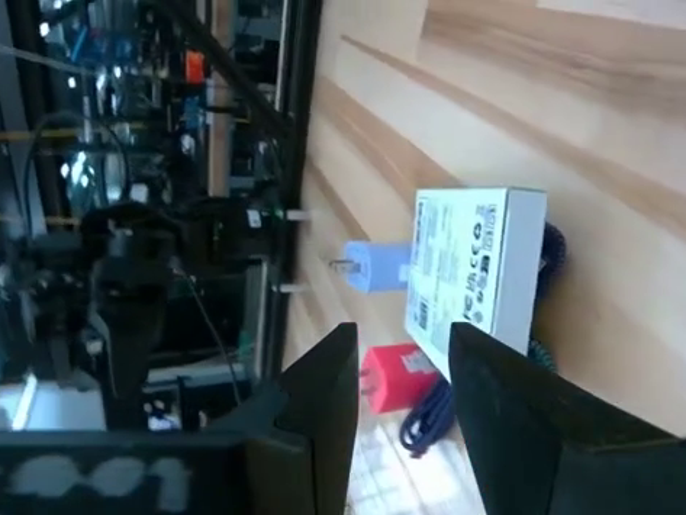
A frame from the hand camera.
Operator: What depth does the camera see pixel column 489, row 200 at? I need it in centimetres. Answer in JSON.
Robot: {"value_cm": 16.6}
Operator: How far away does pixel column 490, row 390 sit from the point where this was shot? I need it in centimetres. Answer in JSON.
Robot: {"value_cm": 7.9}
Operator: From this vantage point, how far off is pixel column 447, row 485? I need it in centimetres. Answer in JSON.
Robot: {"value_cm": 27.6}
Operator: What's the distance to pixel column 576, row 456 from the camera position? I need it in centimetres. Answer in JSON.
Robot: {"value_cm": 5.5}
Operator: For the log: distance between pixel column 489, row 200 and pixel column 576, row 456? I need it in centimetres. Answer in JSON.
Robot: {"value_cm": 12.3}
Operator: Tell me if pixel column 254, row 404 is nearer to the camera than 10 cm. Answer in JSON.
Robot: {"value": true}
